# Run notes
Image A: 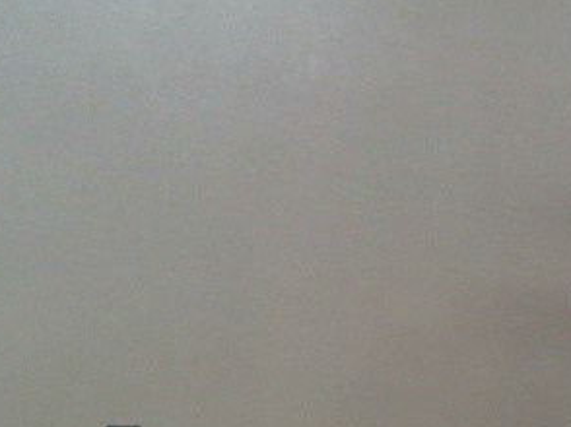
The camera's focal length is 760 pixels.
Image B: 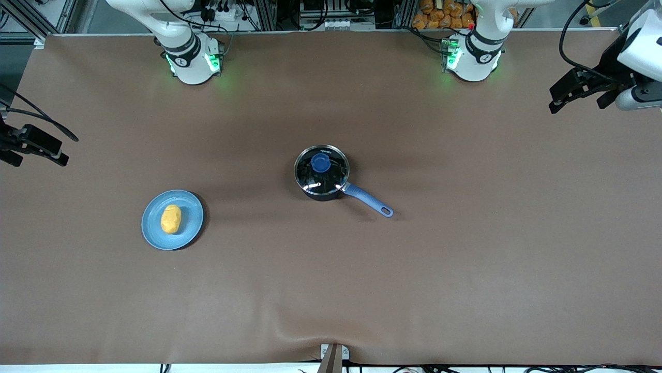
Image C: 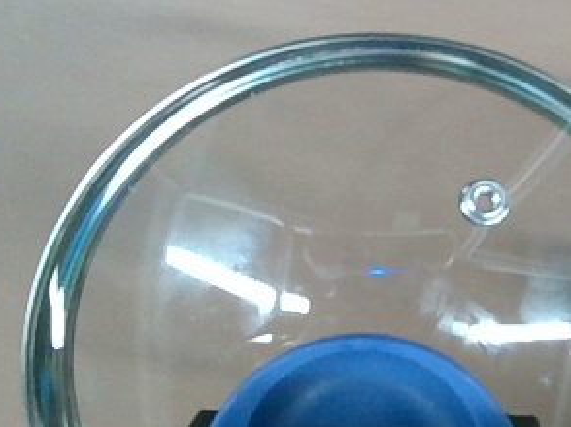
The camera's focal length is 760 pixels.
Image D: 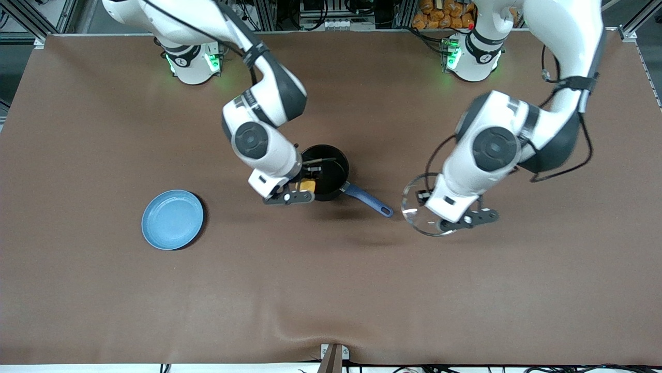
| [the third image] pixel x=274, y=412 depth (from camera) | 142 mm. |
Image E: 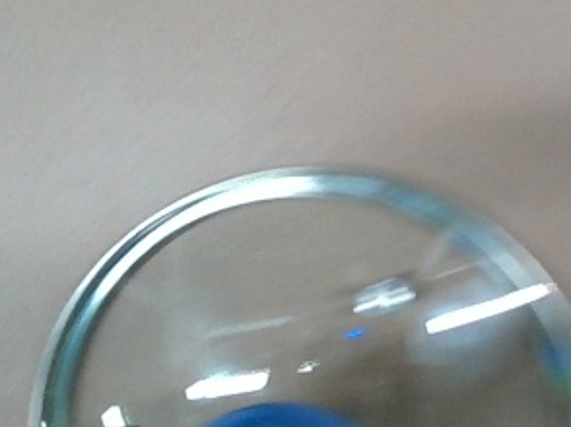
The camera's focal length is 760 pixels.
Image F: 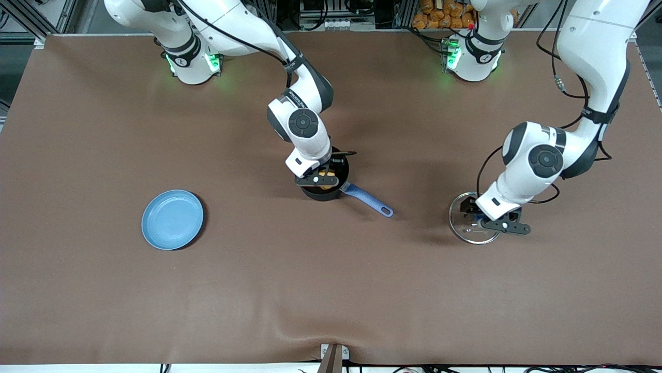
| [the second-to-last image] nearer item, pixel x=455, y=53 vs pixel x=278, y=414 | Pixel x=278, y=414. |
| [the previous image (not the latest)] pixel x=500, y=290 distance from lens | 222 mm. |
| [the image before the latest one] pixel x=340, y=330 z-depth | 233 mm. |
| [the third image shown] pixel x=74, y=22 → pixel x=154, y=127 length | 225 mm. |
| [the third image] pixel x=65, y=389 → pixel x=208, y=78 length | 85 mm. |
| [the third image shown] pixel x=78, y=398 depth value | 201 mm. |
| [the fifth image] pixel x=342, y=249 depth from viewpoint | 230 mm. |
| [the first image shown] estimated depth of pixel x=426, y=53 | 613 mm. |
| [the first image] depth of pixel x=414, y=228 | 639 mm. |
